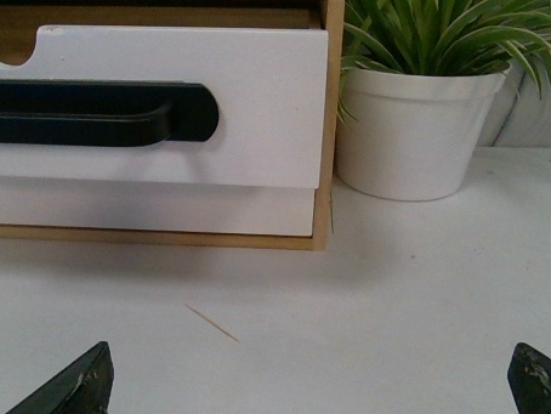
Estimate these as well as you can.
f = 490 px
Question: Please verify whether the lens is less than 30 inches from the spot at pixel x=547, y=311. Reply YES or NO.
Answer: YES

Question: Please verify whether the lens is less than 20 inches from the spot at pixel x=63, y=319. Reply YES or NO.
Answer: YES

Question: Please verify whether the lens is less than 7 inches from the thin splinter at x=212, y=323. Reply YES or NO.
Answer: NO

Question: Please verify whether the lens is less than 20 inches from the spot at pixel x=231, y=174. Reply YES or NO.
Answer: YES

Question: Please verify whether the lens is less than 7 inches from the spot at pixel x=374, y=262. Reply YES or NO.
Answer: NO

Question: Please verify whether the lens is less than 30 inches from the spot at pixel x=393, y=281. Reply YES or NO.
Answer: YES

